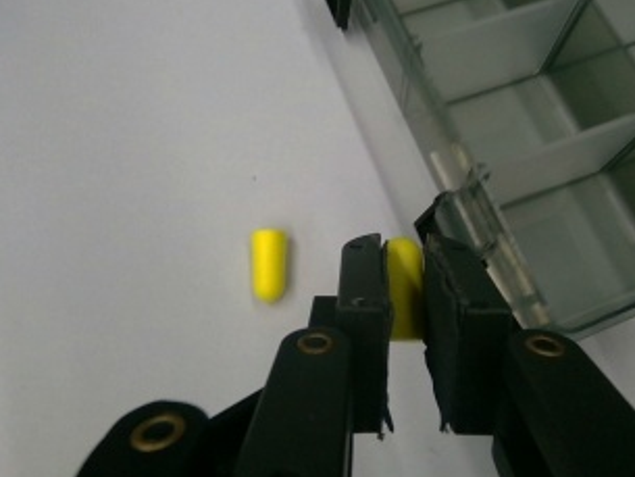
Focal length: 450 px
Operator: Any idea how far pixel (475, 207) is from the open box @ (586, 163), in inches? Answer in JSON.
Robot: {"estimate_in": 2.1}
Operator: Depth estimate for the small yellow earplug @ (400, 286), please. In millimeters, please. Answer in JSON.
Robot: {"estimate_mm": 87}
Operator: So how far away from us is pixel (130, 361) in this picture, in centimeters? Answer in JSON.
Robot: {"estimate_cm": 16.2}
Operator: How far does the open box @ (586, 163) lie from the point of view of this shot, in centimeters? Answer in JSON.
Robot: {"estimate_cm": 14.7}
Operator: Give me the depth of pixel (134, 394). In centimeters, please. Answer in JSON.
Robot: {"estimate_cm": 15.8}
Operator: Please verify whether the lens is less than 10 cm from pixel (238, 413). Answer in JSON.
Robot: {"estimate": true}
